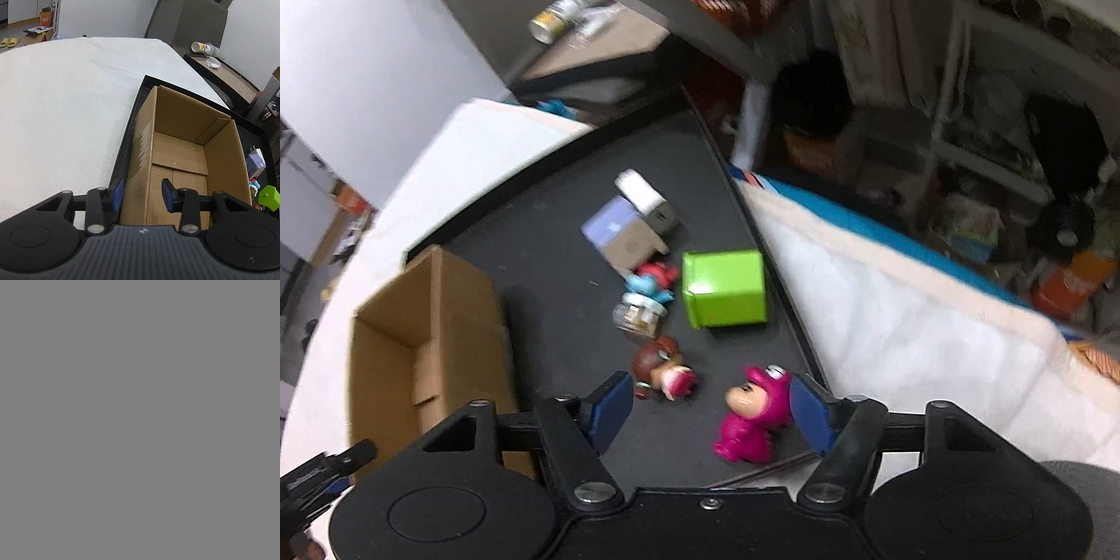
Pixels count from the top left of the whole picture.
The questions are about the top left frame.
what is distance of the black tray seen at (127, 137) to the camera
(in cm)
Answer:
28.7
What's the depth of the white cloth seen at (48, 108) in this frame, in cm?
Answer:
28.3
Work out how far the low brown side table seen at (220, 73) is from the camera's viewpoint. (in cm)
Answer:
72.1
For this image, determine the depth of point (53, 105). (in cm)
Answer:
29.0
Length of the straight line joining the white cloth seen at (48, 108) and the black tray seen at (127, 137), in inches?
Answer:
6.9
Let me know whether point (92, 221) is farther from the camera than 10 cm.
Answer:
Nope
